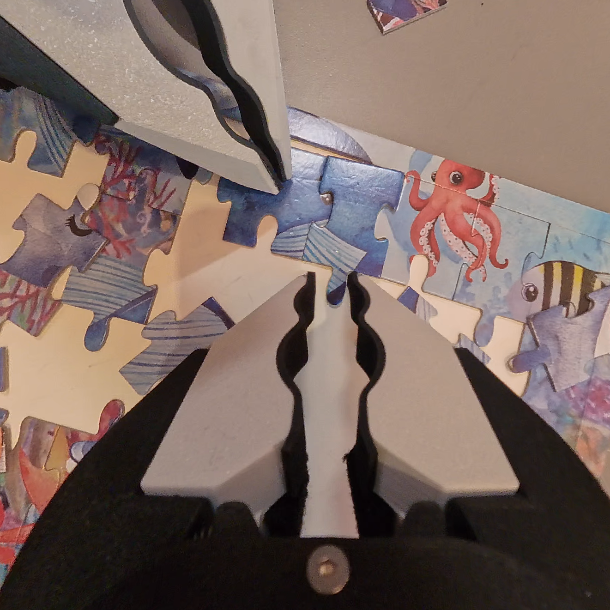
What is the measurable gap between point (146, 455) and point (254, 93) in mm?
107

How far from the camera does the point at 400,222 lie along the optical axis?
16.0 centimetres

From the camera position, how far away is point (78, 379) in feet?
0.506

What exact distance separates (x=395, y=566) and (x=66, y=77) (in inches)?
4.73

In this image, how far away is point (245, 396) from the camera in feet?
0.264

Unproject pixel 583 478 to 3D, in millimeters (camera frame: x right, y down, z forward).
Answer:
(49, 30, 61)

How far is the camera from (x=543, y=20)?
168 mm

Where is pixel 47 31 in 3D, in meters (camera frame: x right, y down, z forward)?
(-0.055, -0.060, 0.088)

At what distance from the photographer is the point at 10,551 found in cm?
14.8

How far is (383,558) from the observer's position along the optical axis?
4.9cm

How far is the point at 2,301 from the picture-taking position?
15.7 centimetres

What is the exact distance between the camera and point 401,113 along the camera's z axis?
0.538ft

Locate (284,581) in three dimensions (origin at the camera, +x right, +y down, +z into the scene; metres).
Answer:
(-0.002, 0.036, 0.048)

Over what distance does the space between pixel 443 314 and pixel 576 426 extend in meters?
0.075

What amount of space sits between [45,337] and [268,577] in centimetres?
14.7

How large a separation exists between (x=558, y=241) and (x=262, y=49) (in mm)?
142

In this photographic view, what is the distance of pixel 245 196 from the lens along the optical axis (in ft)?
0.528
